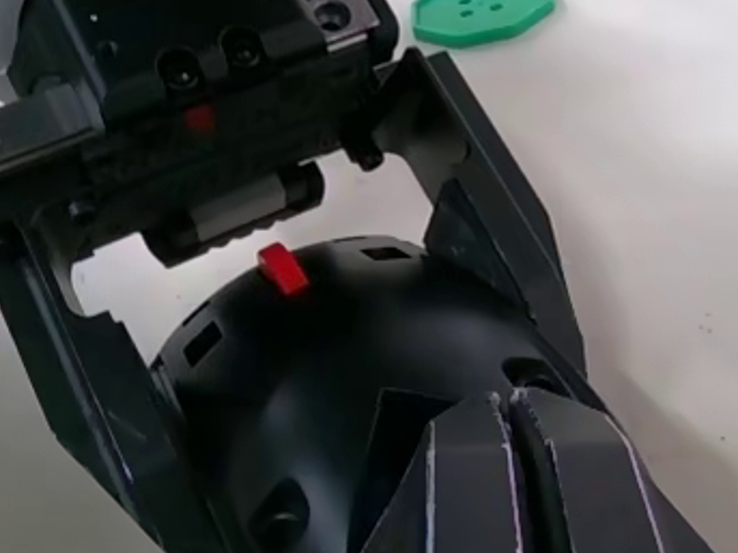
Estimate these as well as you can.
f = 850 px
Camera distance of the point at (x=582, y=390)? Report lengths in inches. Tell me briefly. Along the camera's viewing axis, the point at (x=582, y=390) is 5 in out.
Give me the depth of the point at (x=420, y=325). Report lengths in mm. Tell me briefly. Seen from the camera, the point at (x=420, y=325) lies at a depth of 130 mm.
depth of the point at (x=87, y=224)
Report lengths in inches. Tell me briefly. The point at (x=87, y=224) sits 6 in from the camera.
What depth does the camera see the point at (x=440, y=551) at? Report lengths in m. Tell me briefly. The point at (x=440, y=551) lies at roughly 0.06 m from the camera.
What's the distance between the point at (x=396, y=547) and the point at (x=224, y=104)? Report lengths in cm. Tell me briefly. Measured point to point, the point at (x=396, y=547) and the point at (x=224, y=104) are 9 cm apart.
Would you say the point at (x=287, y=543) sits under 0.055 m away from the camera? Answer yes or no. no
